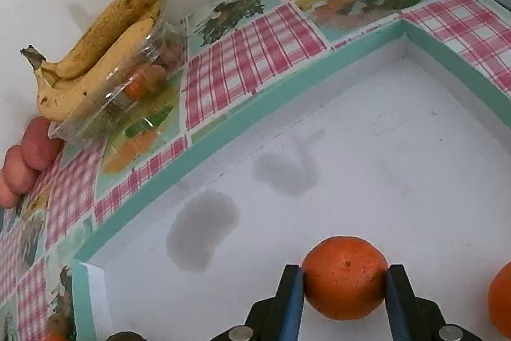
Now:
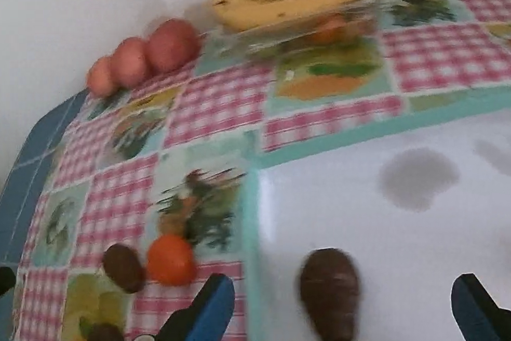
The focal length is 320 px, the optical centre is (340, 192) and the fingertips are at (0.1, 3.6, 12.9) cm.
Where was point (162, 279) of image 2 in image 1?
out of view
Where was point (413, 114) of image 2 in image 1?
[184, 156]
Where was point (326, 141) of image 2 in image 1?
[117, 218]
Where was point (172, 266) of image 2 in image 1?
out of view
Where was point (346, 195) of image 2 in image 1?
[147, 267]
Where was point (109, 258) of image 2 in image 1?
out of view
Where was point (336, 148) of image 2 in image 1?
[129, 221]
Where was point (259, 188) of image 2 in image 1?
[88, 280]
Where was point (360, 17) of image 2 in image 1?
[151, 59]
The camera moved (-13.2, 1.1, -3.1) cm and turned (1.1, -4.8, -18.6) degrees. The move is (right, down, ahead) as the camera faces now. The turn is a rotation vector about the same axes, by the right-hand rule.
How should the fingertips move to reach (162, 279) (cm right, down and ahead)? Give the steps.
In image 1: out of view, so can't triangulate
Estimated depth ≈ 20.2 cm
Right of the camera ≈ -13.1 cm
Down from the camera ≈ 6.4 cm
Offset = (right, down, depth) − fingertips = (-13.1, 6.4, 20.2) − (0.1, 3.6, 12.9) = (-13.2, 2.8, 7.3) cm
Would the fingertips close on that exact spot? no
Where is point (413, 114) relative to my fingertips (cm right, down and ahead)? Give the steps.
In image 1: (184, 156)
Lens distortion: too large to triangulate
Estimated depth ≈ 21.8 cm
Right of the camera ≈ 5.2 cm
Down from the camera ≈ -5.5 cm
Offset = (right, down, depth) − fingertips = (5.2, -5.5, 21.8) − (0.1, 3.6, 12.9) = (5.1, -9.1, 8.9) cm
Would the fingertips close on that exact spot? no
